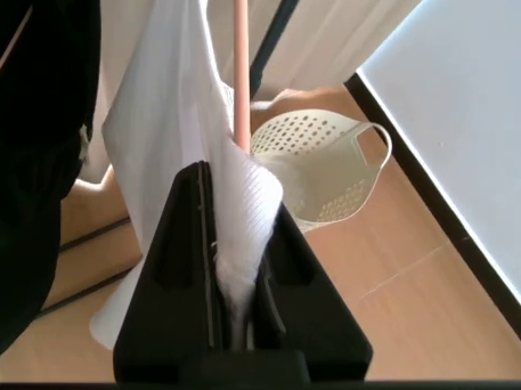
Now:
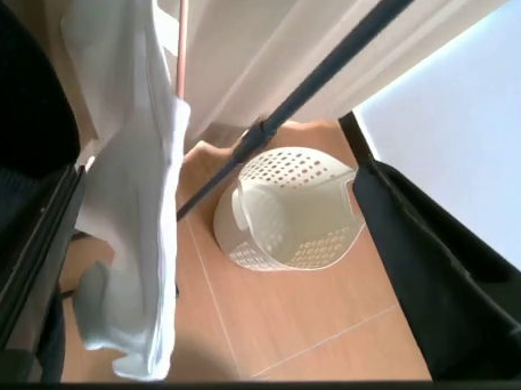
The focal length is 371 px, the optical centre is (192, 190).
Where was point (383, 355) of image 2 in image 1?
[424, 303]
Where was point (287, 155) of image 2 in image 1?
[294, 120]
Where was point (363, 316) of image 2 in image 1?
[398, 268]
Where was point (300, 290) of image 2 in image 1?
[330, 251]
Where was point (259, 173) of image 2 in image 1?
[271, 144]
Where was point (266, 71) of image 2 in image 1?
[258, 40]
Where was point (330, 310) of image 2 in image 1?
[363, 267]
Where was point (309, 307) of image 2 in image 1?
[342, 266]
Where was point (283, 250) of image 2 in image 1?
[308, 213]
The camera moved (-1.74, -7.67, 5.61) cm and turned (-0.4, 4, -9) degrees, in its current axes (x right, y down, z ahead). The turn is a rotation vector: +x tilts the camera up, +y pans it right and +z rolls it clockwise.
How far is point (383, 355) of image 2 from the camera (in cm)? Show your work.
Same point in image 1: (424, 303)
Lens distortion: small
Corrected for the turn = (424, 303) rotated by (0.4, -4, 9) degrees = (370, 327)
Parallax in y = 327 - 355 = -28 px
Pixels from centre = 327 - 190 = 137 px
Depth = (focal length × move down - pixels from centre × move ahead) / parallax = (371 × (-7.67) - 137 × 5.61) / (-28) = (-2845.57 - 768.57) / (-28) = -3614.14 / (-28) = 129.1 cm
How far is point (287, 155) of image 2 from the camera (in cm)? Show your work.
Same point in image 1: (294, 120)
Lens distortion: small
Corrected for the turn = (294, 120) rotated by (0.4, -4, 9) degrees = (276, 133)
Parallax in y = 133 - 155 = -22 px
Pixels from centre = 133 - 190 = -57 px
Depth = (focal length × move down - pixels from centre × move ahead) / parallax = (371 × (-7.67) - (-57) × 5.61) / (-22) = (-2845.57 - (-319.77)) / (-22) = -2525.8 / (-22) = 114.8 cm
